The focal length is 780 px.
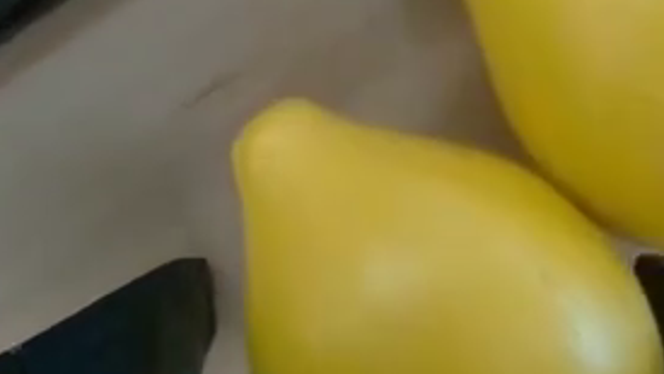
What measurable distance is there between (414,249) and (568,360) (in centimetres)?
1.7

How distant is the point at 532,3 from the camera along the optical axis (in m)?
0.080

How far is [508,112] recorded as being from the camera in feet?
0.290

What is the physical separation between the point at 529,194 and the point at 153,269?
5.2 centimetres

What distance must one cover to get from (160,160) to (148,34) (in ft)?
0.055

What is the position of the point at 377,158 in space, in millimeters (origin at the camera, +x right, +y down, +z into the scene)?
(5, -3, 81)

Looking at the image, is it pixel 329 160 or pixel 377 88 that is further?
pixel 377 88

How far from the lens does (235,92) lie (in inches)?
4.09

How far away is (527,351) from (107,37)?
2.58 inches

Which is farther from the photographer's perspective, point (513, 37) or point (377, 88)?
point (377, 88)

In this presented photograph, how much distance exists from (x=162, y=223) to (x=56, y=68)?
0.025m

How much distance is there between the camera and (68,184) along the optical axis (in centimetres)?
10.4

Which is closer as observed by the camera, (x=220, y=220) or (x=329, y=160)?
(x=329, y=160)

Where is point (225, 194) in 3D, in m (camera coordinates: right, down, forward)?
(-0.014, 0.001, 0.106)

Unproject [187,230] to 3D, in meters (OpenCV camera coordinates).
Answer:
(-0.020, 0.006, 0.106)

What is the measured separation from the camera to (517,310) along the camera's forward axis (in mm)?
73

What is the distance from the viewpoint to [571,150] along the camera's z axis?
0.269ft

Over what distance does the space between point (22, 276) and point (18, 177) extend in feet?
0.044

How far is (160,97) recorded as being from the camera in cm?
10.3

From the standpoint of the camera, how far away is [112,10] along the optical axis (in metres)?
0.101

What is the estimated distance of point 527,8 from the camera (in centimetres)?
8.1
